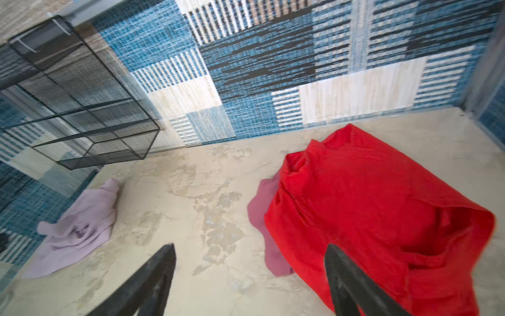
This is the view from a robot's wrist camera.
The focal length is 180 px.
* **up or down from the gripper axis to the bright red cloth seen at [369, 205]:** down
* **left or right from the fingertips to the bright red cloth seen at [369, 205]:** right
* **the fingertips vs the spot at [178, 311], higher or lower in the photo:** higher
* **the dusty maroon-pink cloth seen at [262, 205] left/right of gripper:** right
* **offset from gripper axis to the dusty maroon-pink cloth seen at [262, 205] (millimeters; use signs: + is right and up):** 27, -135
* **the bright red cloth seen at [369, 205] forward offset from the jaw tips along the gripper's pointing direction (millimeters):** 141
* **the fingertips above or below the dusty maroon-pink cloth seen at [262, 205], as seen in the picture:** below
